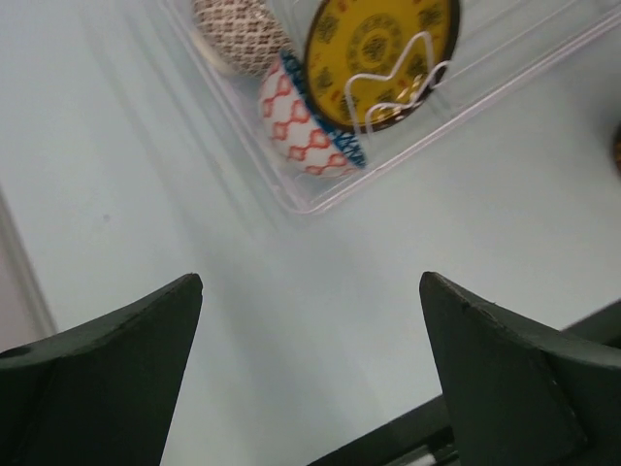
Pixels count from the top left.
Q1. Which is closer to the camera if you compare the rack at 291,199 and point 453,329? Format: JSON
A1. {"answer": "point 453,329"}

